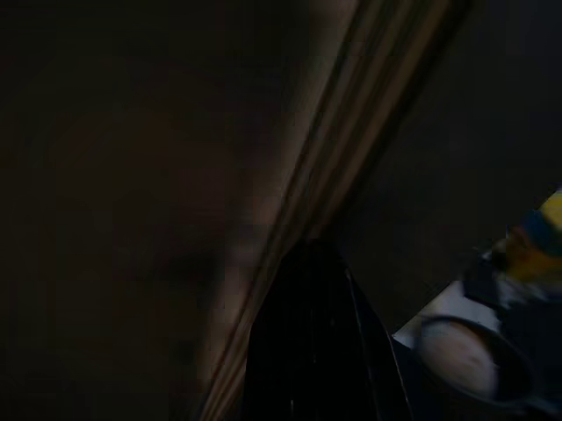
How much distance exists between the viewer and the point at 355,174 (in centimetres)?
8.3

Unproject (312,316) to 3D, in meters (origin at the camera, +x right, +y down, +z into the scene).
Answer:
(0.006, 0.022, 0.073)

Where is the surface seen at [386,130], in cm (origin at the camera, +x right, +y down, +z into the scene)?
(2.3, -1.7, 7.5)

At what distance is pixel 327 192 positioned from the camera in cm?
8.8

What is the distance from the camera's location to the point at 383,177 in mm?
83

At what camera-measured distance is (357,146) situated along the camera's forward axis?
0.258ft

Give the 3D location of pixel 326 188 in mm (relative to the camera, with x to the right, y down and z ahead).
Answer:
(11, -6, 88)

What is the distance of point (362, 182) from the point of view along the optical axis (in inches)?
3.32

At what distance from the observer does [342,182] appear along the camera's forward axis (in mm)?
85

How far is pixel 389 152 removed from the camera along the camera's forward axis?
0.257 ft

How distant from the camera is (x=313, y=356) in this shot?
2.60 inches

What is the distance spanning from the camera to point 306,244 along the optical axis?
88 mm
